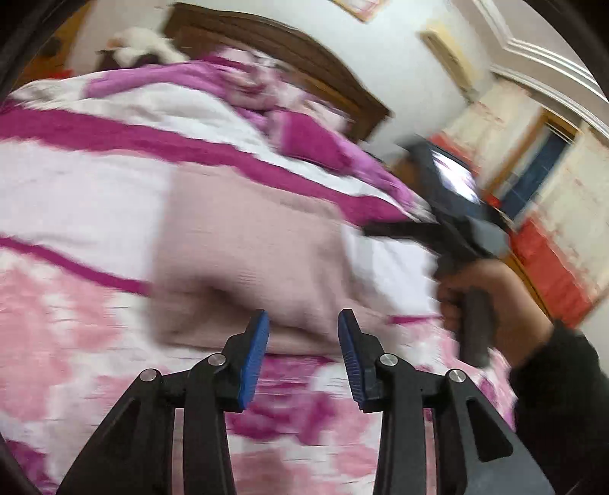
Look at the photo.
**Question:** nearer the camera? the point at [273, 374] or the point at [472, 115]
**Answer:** the point at [273, 374]

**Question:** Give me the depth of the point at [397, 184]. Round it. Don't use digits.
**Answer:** seventy-three centimetres

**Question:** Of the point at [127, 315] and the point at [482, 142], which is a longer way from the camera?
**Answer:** the point at [482, 142]

